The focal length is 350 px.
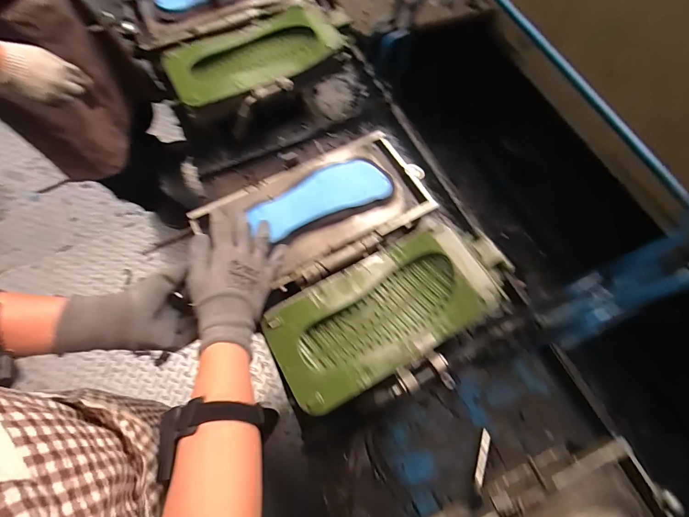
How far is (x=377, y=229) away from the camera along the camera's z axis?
0.609m

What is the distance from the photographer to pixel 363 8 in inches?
41.26

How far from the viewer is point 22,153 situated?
1607 millimetres

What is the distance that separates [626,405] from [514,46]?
1301 millimetres

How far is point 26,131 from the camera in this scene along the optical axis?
85.0 centimetres

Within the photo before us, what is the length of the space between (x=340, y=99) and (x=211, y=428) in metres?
0.871

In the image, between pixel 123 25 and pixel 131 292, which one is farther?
pixel 123 25

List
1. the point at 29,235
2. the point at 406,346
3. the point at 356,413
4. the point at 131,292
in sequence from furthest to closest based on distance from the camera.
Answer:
1. the point at 29,235
2. the point at 356,413
3. the point at 406,346
4. the point at 131,292

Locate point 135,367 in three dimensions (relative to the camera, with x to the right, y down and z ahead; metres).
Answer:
(-0.279, 0.146, 0.471)

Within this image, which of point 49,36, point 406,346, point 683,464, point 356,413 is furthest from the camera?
point 683,464

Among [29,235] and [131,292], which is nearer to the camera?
[131,292]

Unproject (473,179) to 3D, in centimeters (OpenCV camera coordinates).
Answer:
(64.3, -39.3, 176.0)

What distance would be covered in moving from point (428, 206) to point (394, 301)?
18.4 cm

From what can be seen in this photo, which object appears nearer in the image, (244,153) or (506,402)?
(506,402)

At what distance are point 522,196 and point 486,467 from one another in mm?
1461

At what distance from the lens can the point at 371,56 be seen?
844mm

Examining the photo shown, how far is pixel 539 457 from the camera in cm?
62.6

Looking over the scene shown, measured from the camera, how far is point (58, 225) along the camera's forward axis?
4.870 feet

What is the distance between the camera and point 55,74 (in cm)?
66.0

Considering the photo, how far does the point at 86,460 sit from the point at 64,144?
35.39 inches

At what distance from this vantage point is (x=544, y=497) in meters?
0.468

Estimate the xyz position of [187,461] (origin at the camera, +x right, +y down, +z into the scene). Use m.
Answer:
(-0.133, 0.171, 0.298)

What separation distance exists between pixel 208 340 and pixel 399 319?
0.306 m
